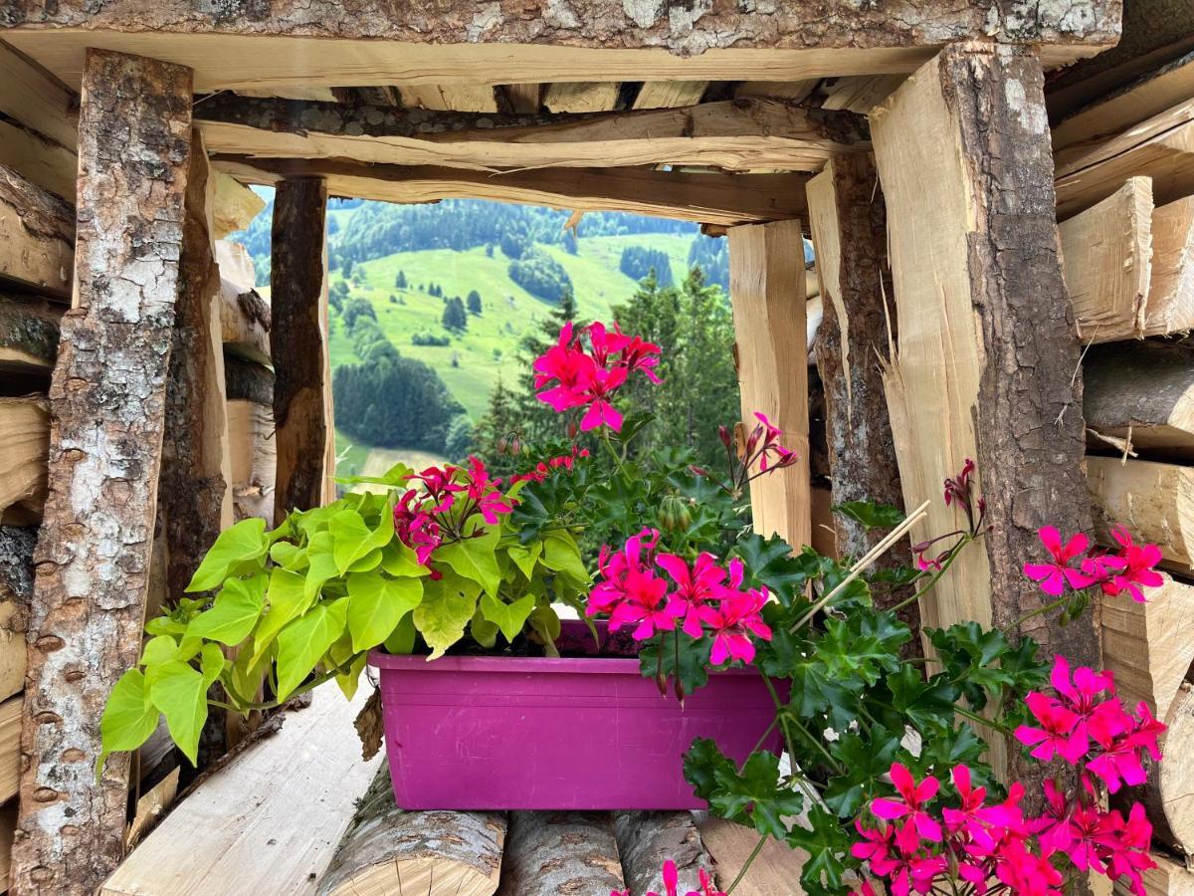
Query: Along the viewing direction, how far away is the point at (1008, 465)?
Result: About 108.2 centimeters.
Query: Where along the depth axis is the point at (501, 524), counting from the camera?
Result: 109.0 centimeters or so.
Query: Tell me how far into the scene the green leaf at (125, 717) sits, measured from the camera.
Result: Somewhere near 107.8 centimeters.
